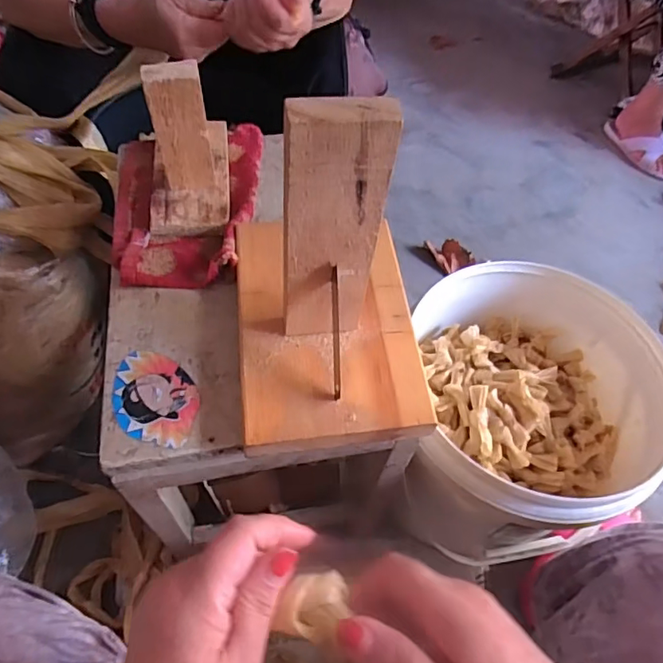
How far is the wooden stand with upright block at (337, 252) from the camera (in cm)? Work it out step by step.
Edges: (307, 97), (330, 447)
Physical size ≈ 23.2 cm
Size in the image = √((330 − 307)² + (447 − 97)²) = 351 px
Focal length ≈ 520 px
Distance from the camera = focal length × physical size ÷ size in the image = 520 × 23.2 ÷ 351 = 34.4 cm
